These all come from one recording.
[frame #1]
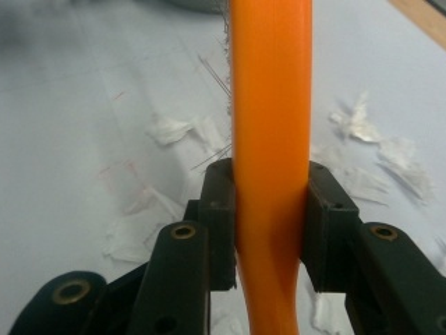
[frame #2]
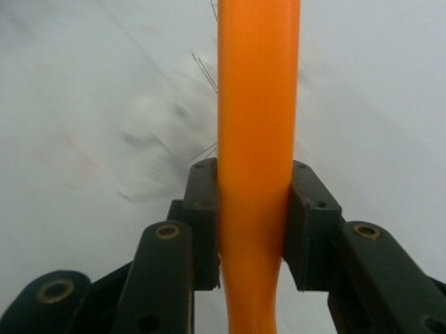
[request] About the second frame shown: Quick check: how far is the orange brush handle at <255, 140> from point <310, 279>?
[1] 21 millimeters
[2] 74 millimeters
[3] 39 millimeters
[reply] 3
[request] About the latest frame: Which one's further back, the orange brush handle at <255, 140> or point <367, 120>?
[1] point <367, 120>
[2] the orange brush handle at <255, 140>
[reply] 1
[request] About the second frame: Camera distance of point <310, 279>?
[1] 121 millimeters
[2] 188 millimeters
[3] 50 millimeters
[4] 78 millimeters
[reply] 4
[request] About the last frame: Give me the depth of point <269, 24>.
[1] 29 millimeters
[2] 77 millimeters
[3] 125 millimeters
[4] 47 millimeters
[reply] 2
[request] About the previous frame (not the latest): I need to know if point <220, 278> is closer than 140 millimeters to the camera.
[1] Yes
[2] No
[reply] 1
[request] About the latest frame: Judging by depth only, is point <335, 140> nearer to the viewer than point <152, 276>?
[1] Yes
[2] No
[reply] 2
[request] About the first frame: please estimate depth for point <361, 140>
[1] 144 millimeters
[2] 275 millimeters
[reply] 2
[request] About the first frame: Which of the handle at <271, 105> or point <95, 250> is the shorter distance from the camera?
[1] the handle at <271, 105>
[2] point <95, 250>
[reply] 1
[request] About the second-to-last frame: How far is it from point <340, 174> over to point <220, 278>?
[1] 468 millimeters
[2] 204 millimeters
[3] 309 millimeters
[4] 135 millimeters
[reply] 2
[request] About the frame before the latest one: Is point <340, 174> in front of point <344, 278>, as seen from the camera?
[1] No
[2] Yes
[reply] 1
